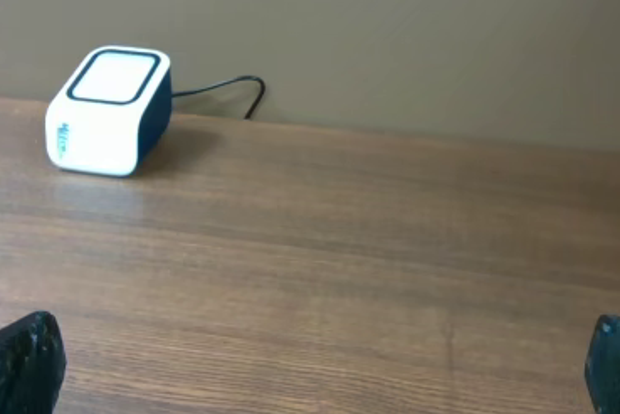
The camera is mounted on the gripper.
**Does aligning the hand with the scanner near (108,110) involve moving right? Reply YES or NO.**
NO

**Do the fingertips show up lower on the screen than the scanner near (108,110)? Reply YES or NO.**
YES

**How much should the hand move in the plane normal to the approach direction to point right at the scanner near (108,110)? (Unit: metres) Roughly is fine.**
left: 0.20 metres and down: 0.11 metres

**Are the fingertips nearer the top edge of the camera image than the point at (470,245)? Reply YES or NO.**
NO

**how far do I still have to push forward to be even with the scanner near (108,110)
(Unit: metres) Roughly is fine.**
~0.39 metres

